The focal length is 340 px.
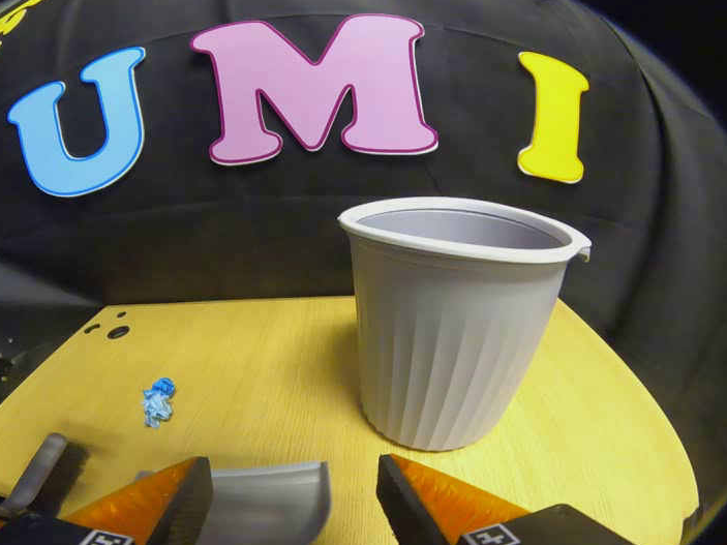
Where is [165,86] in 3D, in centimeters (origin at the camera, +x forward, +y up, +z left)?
(34.8, 32.8, 25.5)

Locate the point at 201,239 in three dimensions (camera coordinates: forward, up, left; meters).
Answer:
(0.495, 0.069, 0.262)

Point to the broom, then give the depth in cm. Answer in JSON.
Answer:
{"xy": [36, 472], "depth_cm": 12.8}

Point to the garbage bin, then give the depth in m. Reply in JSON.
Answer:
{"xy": [455, 327], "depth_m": 0.212}

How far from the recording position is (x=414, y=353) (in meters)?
0.234

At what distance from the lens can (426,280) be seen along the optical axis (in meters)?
0.205

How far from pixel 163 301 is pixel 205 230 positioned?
21.3cm

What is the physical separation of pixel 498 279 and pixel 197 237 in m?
0.466

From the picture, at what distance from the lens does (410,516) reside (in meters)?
0.085

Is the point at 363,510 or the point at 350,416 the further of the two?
the point at 350,416

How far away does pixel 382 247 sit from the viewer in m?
0.212

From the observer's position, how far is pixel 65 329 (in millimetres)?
496

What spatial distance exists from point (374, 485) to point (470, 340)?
0.173 meters

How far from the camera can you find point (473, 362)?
223 millimetres

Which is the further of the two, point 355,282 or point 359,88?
point 359,88

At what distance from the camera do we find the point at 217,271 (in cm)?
53.5

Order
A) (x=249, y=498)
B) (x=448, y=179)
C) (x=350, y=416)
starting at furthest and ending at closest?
1. (x=448, y=179)
2. (x=350, y=416)
3. (x=249, y=498)

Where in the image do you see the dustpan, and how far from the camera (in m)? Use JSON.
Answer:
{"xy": [253, 528], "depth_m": 0.180}

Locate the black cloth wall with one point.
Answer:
(657, 249)

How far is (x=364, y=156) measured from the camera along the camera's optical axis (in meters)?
0.453

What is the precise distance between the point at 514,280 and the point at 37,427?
56.0cm

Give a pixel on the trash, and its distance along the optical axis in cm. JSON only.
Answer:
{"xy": [158, 401], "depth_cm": 29.8}
